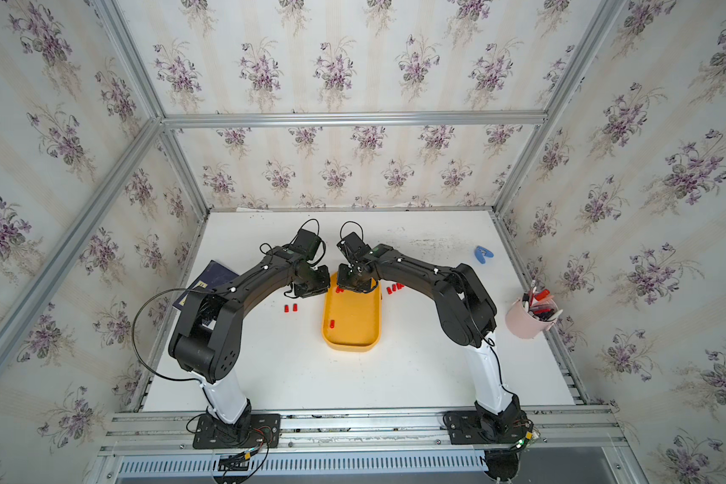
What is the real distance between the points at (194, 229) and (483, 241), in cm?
110.2
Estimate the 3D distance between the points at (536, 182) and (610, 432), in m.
0.73
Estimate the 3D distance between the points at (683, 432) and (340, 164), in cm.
108.4
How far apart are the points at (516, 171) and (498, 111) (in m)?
0.26
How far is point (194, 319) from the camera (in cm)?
48.2
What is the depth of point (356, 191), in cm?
121.1
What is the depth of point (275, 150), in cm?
107.5
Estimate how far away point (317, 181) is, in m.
1.17
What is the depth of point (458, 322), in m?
0.55
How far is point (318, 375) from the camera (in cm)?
83.8
